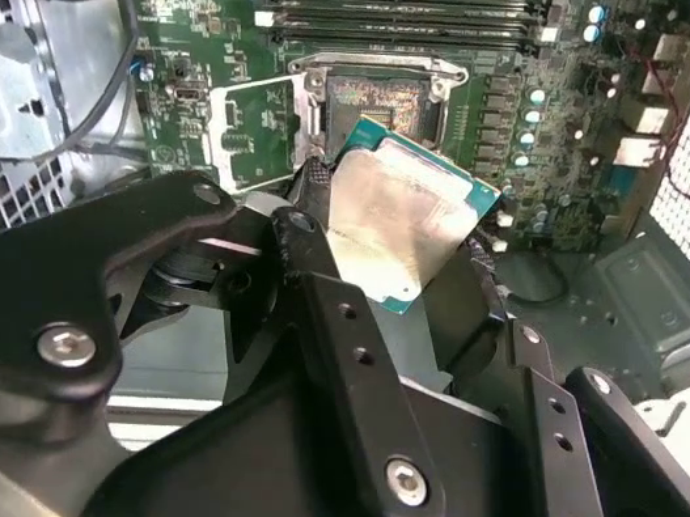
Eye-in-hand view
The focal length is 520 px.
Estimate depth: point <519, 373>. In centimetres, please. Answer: 10.0 centimetres, roughly.
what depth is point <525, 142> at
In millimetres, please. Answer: 310 millimetres or so.
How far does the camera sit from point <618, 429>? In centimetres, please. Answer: Roughly 9.9 centimetres from the viewpoint.
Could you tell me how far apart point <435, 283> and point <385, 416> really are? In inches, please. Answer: Around 3.5 inches, point to point.
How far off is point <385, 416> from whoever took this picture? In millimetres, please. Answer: Roughly 69 millimetres.
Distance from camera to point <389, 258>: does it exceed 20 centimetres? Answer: no
